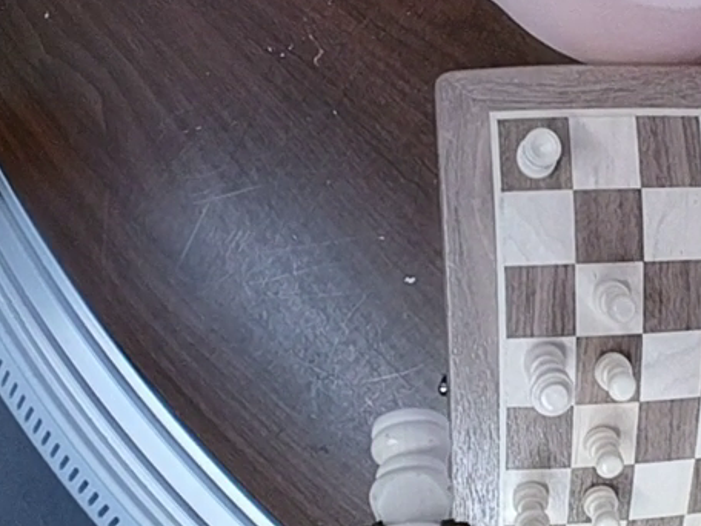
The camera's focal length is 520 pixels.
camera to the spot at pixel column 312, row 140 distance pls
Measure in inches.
Roughly 9.9 in.
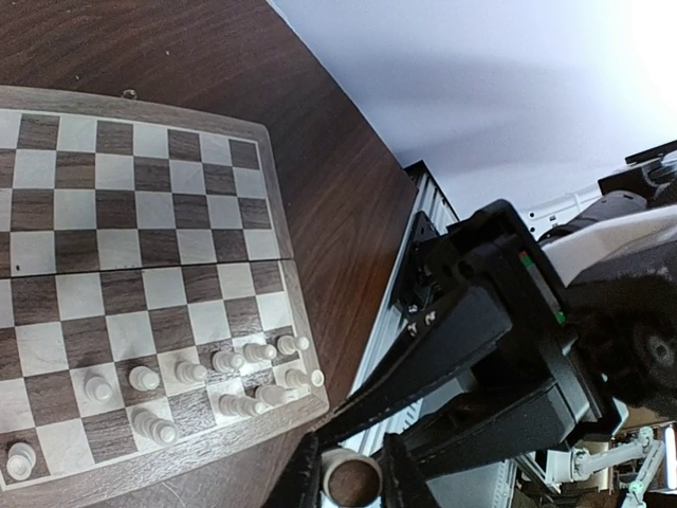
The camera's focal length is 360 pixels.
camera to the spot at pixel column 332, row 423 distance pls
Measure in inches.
Roughly 4.1 in.
